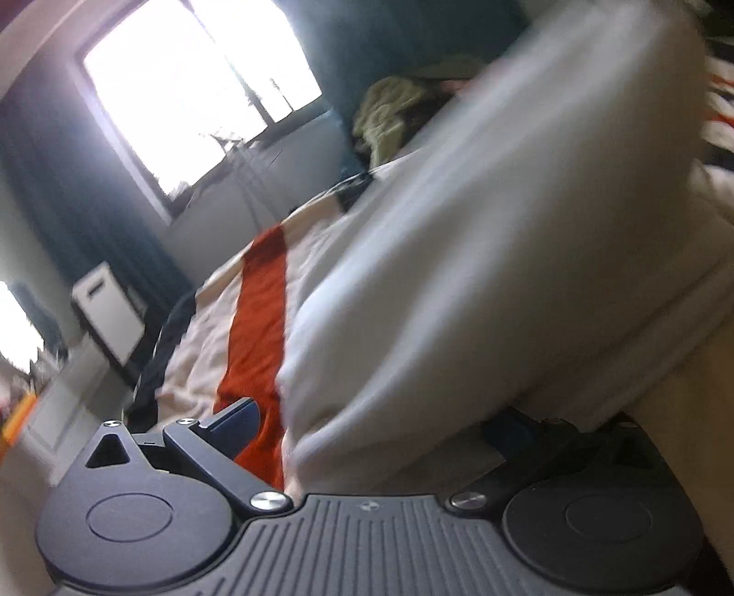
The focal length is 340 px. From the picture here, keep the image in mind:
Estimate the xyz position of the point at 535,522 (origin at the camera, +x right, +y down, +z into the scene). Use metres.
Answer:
(0.030, 0.038, 0.050)

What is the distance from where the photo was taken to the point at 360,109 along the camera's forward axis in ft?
4.601

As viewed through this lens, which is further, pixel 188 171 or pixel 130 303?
pixel 188 171

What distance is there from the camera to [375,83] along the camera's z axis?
4.435 ft

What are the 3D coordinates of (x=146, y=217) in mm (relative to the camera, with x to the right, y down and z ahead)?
(-1311, -570, 1599)

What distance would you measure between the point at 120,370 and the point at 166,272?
0.802 metres

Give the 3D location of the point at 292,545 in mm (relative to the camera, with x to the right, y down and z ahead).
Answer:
(-14, 39, 48)

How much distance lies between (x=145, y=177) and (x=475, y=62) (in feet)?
6.204

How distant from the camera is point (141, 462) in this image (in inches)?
2.52

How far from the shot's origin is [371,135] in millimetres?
1303

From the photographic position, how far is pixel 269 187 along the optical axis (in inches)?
63.09

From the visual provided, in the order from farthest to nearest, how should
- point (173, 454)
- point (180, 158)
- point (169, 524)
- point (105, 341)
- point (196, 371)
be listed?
point (180, 158) > point (105, 341) > point (196, 371) > point (173, 454) > point (169, 524)

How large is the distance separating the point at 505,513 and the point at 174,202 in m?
2.109

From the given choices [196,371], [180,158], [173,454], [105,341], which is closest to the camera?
[173,454]

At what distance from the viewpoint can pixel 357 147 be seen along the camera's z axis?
1.474 metres

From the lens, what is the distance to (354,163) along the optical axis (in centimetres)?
151.6

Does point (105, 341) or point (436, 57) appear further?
point (436, 57)

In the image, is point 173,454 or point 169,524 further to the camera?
point 173,454

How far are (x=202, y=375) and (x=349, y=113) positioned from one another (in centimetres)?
152.6

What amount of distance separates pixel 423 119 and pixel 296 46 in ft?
2.619

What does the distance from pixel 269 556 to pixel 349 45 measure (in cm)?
186.7

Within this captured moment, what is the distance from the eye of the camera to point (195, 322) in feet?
1.631

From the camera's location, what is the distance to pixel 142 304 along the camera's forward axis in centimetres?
167.7
